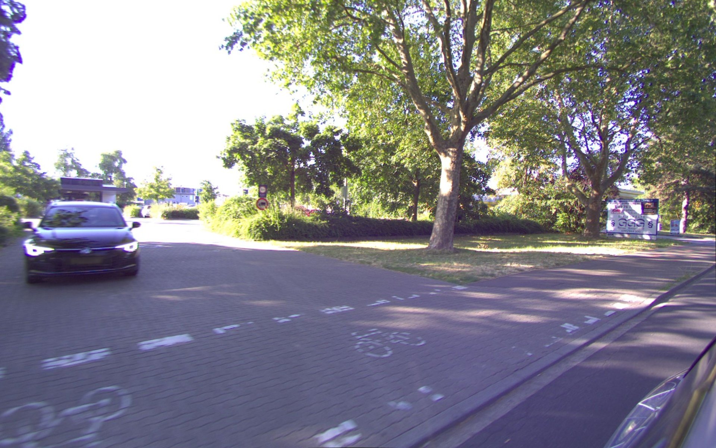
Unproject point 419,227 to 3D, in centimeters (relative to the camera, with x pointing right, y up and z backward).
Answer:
(413, -44, -2315)

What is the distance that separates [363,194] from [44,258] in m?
19.6

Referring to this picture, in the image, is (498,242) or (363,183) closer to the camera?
(498,242)

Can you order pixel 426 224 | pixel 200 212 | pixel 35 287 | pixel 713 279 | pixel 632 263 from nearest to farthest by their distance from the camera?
pixel 35 287, pixel 713 279, pixel 632 263, pixel 200 212, pixel 426 224

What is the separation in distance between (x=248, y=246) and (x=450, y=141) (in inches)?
341

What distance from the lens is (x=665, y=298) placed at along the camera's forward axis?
24.1ft

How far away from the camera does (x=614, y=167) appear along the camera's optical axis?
31145 mm

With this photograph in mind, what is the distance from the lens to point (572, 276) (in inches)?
357

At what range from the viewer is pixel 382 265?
1009 centimetres

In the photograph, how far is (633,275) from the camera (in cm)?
965

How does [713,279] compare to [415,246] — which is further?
[415,246]

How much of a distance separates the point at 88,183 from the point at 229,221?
55552mm

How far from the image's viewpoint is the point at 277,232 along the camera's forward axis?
1725cm

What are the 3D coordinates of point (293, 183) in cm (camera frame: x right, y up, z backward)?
(-360, 212, -2225)

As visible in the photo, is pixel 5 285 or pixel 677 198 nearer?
pixel 5 285

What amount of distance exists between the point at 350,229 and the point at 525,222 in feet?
62.4

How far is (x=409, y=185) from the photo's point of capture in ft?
83.6

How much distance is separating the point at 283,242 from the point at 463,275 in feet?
26.9

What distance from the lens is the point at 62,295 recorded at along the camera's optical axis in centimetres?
579

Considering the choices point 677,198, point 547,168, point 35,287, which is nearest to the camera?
point 35,287

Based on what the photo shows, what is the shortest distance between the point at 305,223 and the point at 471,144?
2737 cm

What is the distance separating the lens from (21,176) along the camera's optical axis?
1627 inches

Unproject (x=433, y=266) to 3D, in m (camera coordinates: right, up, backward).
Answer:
(2.17, -1.21, -9.93)
